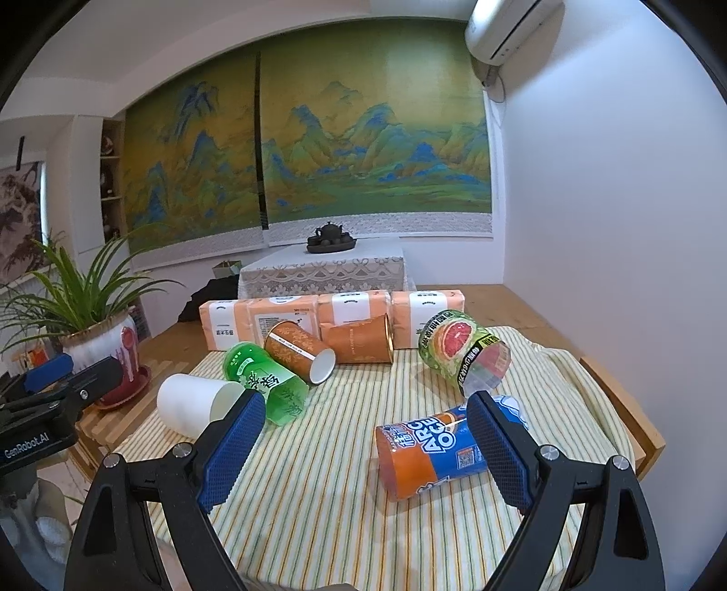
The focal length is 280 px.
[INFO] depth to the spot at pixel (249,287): 116cm.
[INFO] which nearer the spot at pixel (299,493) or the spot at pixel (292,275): The spot at pixel (299,493).
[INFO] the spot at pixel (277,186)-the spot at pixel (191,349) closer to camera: The spot at pixel (191,349).
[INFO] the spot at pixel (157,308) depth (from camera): 202cm.
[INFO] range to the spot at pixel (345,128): 145cm.
